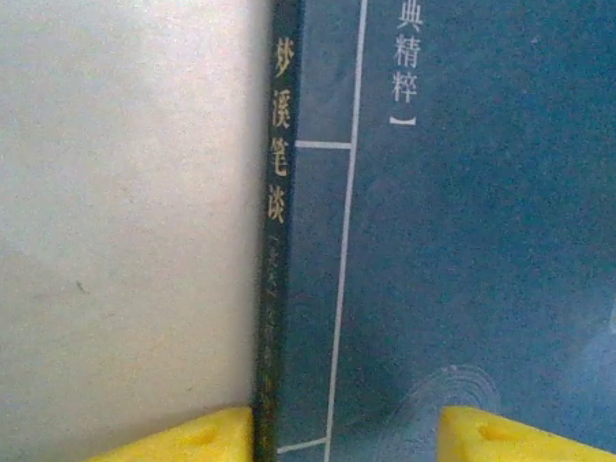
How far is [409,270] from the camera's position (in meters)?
0.087

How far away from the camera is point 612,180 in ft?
0.344

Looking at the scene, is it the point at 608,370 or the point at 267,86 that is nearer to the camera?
the point at 267,86

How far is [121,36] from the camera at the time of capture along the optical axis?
0.071m

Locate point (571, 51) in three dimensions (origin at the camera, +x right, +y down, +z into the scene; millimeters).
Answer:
(46, -32, 91)

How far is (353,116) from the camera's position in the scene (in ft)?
0.249

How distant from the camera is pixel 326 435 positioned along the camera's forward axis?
0.287 feet

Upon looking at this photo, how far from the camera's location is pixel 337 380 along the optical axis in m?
0.086

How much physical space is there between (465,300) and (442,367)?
1.3 cm

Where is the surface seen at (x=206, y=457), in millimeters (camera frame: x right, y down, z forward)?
(-14, 31, 74)

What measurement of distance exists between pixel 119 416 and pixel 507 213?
0.239ft

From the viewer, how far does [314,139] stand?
0.074 m

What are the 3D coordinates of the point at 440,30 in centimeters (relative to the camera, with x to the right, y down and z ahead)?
(2.0, -3.0, 7.9)

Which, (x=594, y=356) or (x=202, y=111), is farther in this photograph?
(x=594, y=356)

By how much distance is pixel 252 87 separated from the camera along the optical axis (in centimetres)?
8.0

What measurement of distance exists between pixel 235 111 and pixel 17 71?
1.09 inches

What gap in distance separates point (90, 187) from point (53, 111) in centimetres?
1.1

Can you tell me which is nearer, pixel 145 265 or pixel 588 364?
pixel 145 265

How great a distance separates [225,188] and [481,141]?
4.2cm

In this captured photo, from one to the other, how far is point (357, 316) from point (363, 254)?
0.010 metres

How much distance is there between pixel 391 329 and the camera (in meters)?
0.088
